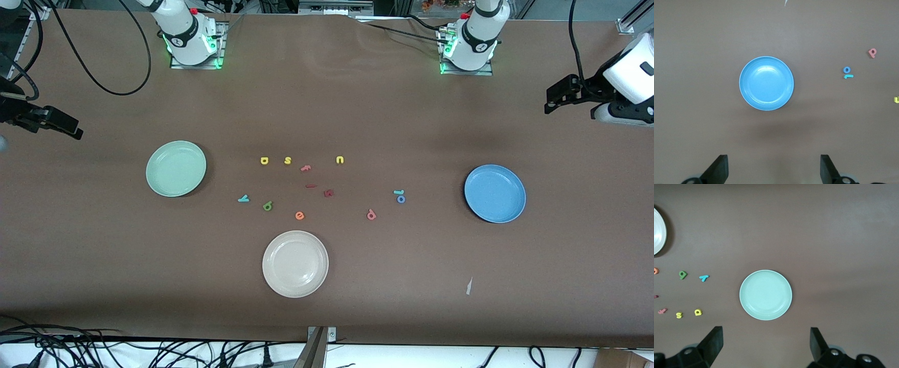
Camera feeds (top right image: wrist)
the round mid-blue shallow plate near [767, 83] up/down offset (gripper frame) ... Up 8.2 cm
lateral correction for the round mid-blue shallow plate near [767, 83] ... Left
TCP to the round mid-blue shallow plate near [767, 83] along tool axis ... 42.8 cm
